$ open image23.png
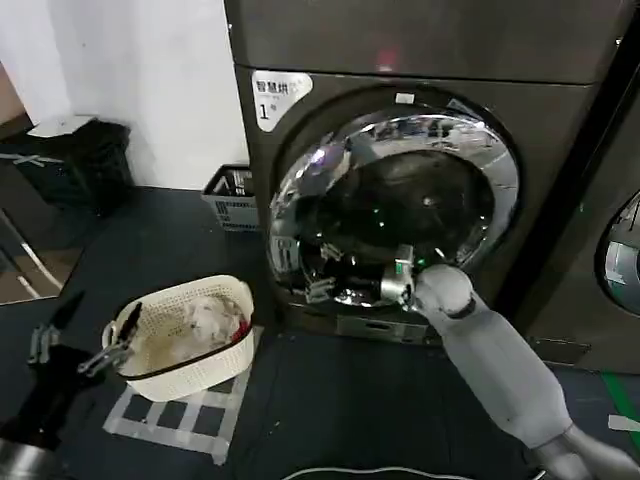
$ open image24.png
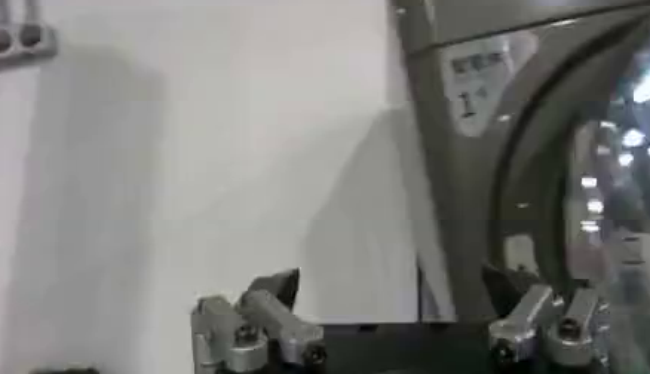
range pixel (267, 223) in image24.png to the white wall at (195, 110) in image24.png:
0.4 m
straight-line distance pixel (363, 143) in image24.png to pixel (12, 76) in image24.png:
1.1 m
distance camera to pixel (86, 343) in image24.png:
1.5 m
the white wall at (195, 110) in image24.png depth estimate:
1.5 m
